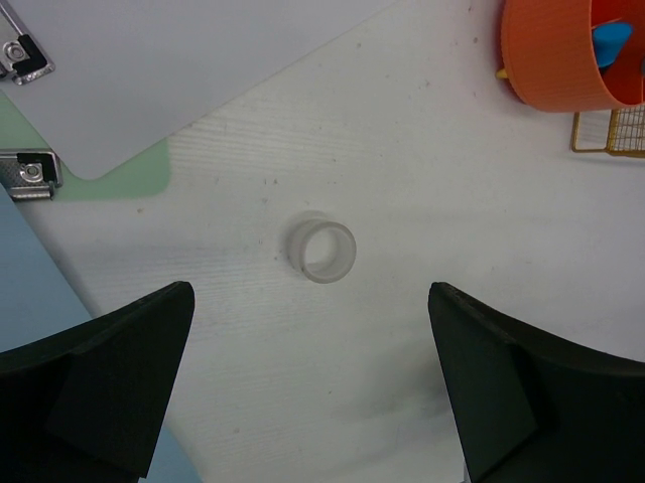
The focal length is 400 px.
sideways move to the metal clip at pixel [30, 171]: 159 millimeters left.
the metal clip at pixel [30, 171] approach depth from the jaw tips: 89 millimeters.
